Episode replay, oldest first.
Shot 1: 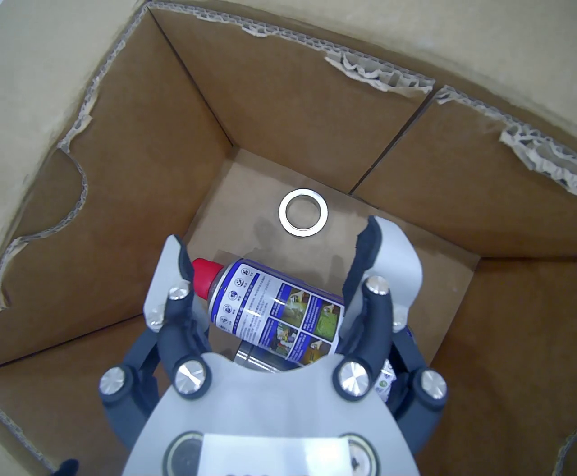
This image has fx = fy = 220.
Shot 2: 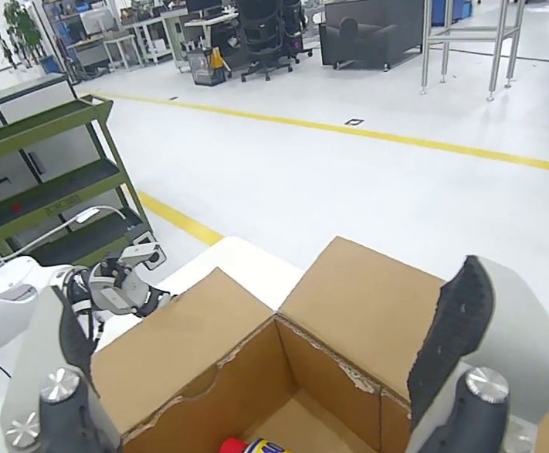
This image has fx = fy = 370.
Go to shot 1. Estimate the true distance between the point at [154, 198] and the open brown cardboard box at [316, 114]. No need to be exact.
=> 14cm.
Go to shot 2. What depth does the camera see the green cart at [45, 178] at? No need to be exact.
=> 162cm.
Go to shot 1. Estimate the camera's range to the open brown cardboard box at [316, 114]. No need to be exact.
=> 13cm.
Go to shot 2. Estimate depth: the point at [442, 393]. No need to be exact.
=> 8cm.
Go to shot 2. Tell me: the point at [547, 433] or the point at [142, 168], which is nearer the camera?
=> The point at [547, 433].
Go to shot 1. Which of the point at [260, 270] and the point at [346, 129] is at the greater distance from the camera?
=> The point at [260, 270].
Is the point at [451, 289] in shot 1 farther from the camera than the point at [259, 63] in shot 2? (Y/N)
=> N.
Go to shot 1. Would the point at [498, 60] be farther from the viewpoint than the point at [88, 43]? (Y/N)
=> N.
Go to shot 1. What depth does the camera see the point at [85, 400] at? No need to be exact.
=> 12cm.
